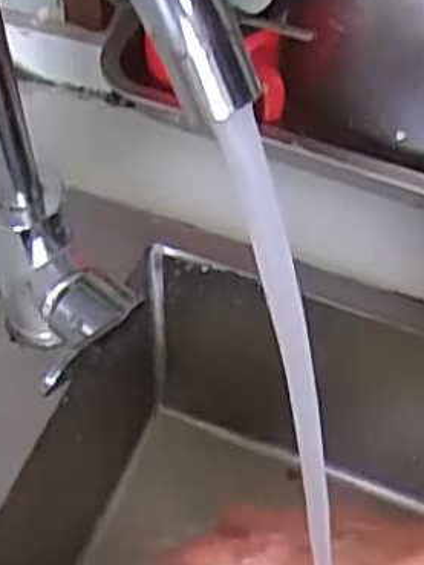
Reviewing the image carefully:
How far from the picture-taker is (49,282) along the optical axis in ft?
1.525

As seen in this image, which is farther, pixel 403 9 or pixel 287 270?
pixel 403 9

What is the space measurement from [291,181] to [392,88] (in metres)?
0.093

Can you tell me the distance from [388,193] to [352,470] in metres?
0.232

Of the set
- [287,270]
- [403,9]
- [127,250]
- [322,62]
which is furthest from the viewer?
[127,250]

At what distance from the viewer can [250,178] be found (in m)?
0.262

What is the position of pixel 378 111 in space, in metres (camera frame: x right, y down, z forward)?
(0.101, -0.104, 0.544)

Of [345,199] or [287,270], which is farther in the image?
[345,199]

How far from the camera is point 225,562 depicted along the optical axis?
0.476m

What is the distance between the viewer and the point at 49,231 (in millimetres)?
460

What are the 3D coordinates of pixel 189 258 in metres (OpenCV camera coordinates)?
(-0.015, -0.016, 0.571)

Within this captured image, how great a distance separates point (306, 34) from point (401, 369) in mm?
223

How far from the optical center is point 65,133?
0.674m

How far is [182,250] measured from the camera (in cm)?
57.2

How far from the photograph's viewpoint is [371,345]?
1.883 ft

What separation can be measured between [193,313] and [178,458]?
12.5 centimetres

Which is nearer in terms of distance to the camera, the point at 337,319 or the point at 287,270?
the point at 287,270

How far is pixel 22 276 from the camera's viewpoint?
0.467 metres

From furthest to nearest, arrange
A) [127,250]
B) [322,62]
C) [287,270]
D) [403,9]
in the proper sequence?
[127,250], [322,62], [403,9], [287,270]

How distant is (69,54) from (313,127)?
0.628 ft

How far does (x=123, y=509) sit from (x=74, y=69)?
0.333 metres

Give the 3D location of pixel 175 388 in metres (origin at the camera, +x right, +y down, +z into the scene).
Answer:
(-0.033, 0.093, 0.762)

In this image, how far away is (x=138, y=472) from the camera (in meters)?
0.661
